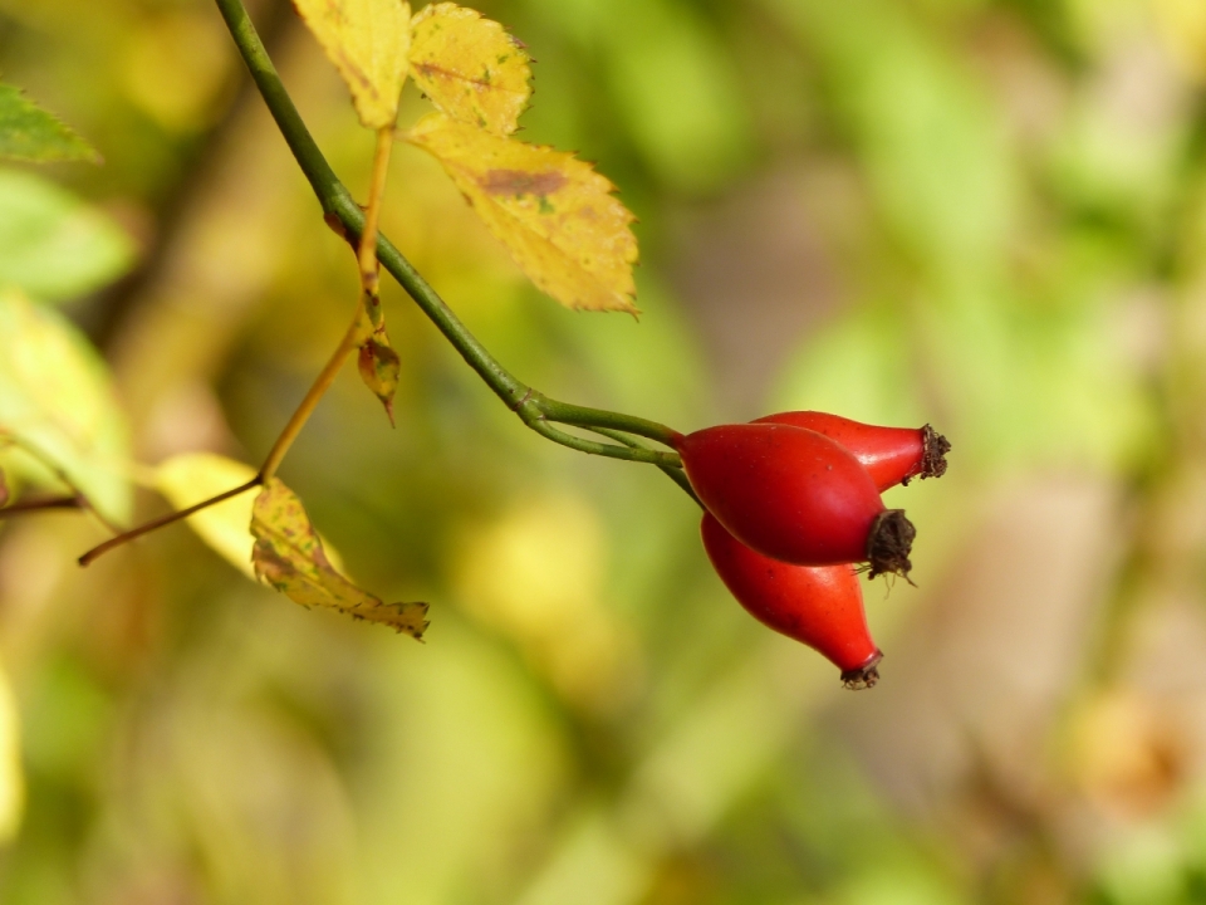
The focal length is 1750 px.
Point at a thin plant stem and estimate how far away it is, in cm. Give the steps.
Location: (271, 454)
Opposite edges: (81, 564), (359, 318)
Span in pixels = sqrt((359 - 81)**2 + (564 - 318)**2) = 371 px
True span ~ 3.1 cm
Depth = focal length * true span / span in pixels = 1750 * 3.1 / 371 = 14.6 cm
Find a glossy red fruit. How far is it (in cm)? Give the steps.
Location: (794, 497)
Opposite edges: (679, 441), (907, 549)
Span in pixels = sqrt((907 - 679)**2 + (549 - 441)**2) = 252 px
True span ~ 2.0 cm
Depth = focal length * true span / span in pixels = 1750 * 2.0 / 252 = 13.9 cm
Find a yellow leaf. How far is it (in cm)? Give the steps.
Location: (543, 211)
Opposite edges: (430, 116), (636, 309)
Span in pixels = sqrt((636 - 430)**2 + (309 - 116)**2) = 282 px
True span ~ 2.4 cm
Depth = focal length * true span / span in pixels = 1750 * 2.4 / 282 = 14.9 cm
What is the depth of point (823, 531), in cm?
13.9
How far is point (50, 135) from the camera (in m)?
0.145
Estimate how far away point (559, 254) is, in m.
0.147
